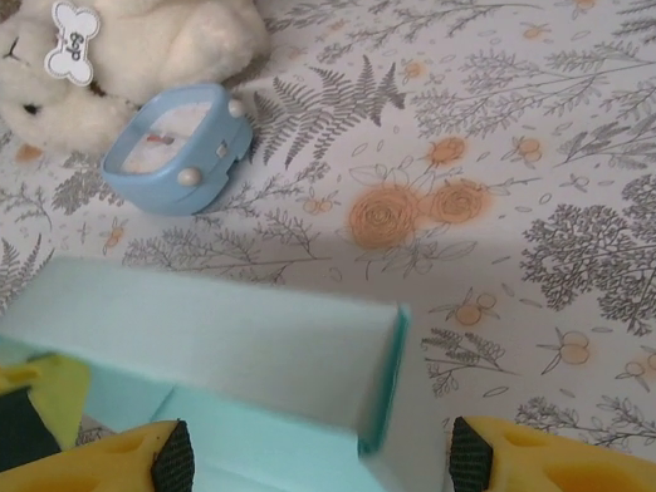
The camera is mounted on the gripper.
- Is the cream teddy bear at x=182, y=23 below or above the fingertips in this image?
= Above.
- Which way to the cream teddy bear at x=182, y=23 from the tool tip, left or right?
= left
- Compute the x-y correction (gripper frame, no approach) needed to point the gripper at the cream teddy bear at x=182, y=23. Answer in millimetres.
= left: 94, then up: 74
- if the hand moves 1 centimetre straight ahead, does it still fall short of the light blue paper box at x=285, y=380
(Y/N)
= Y.
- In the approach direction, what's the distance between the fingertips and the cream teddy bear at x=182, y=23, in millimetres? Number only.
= 316
